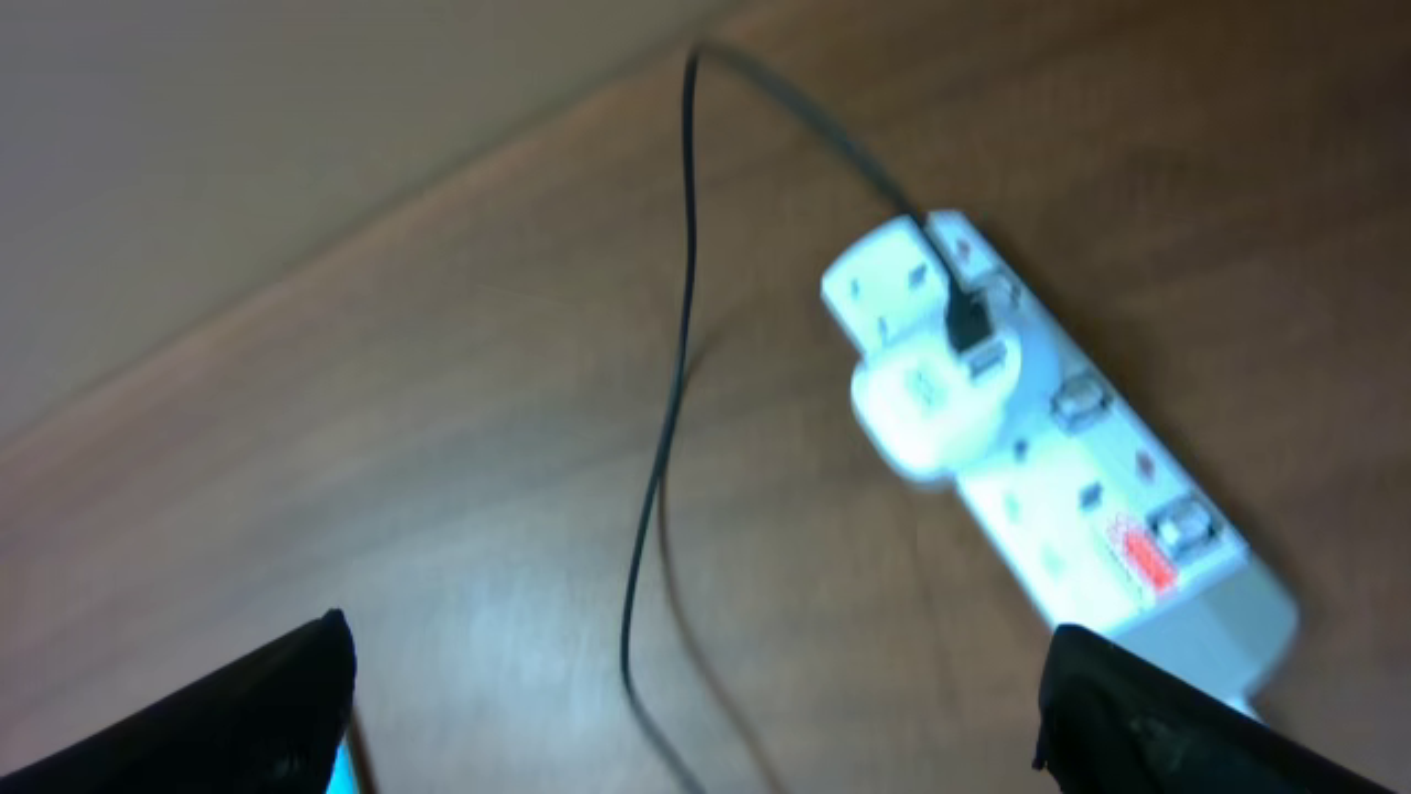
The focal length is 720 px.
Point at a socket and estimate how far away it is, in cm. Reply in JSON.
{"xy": [1054, 468], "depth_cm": 25.2}
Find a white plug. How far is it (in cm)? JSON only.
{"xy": [933, 395], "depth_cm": 24.4}
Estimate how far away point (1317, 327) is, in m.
0.254
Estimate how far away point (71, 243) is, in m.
0.447
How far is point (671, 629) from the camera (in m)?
0.322
